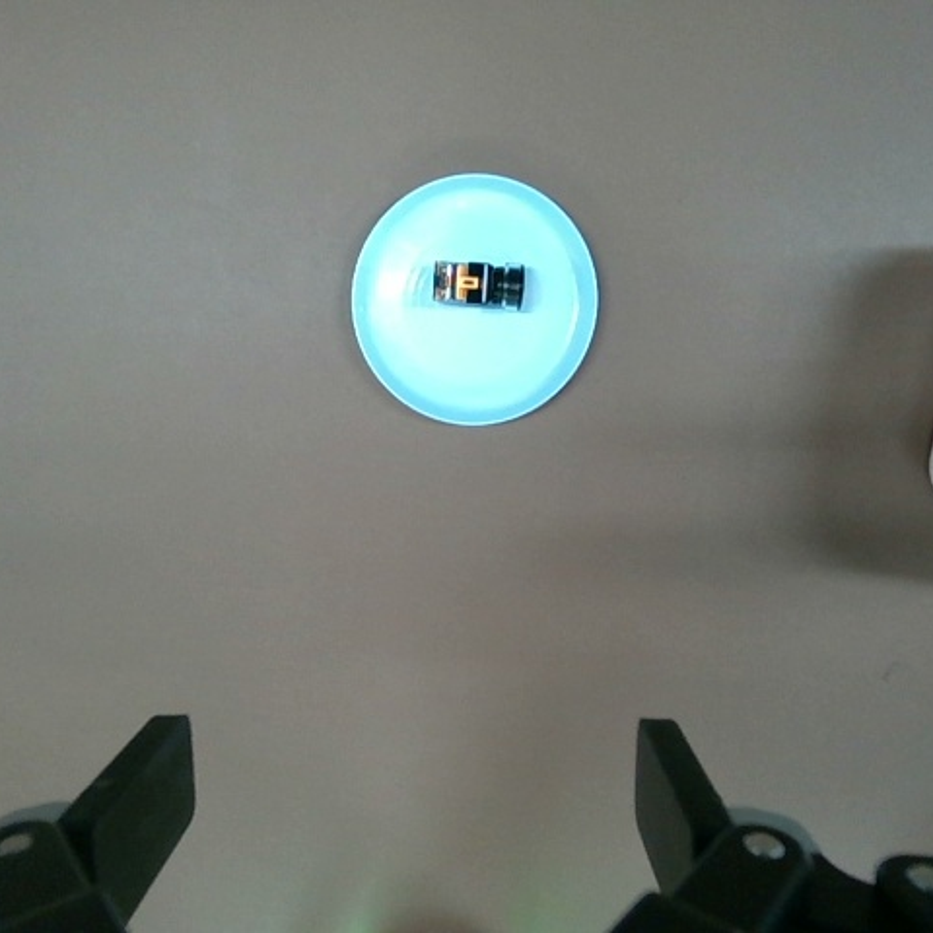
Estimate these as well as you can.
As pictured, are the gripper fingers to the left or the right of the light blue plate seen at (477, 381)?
left
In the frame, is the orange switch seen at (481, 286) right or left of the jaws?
right
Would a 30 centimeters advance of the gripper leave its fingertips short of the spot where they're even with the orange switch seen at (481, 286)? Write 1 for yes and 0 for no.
1
